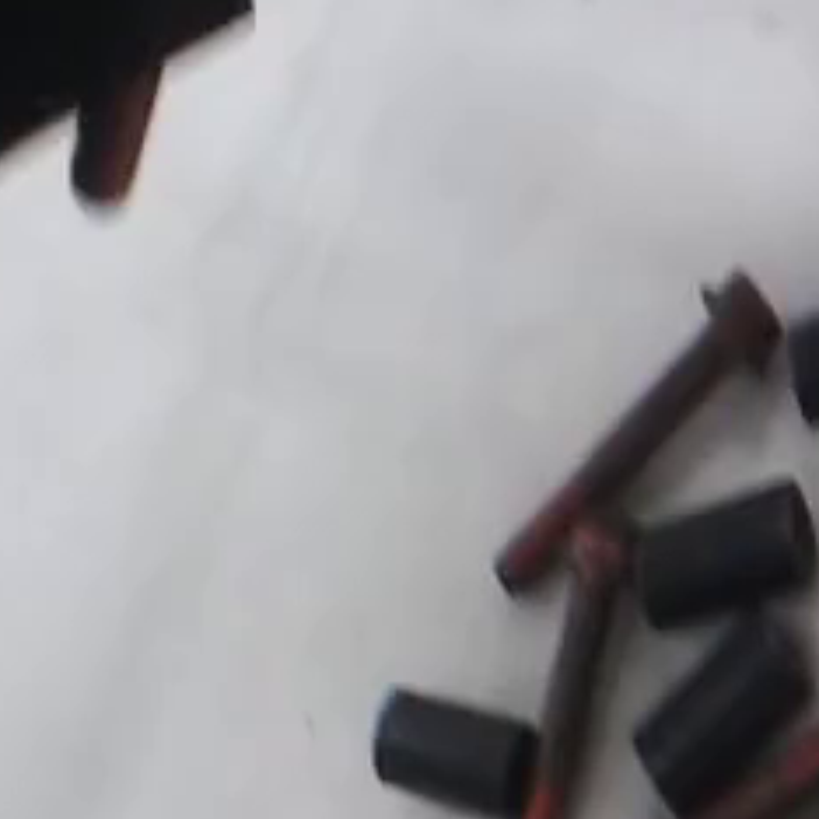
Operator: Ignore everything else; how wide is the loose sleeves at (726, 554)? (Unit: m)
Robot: roughly 0.020 meters
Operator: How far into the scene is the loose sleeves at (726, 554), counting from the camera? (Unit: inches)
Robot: roughly 12.7 inches
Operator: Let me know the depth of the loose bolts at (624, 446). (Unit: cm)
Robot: roughly 34.2 centimeters
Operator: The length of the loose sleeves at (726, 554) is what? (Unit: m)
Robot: roughly 0.036 meters
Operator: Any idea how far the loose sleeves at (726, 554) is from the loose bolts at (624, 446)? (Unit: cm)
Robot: roughly 3.4 centimeters
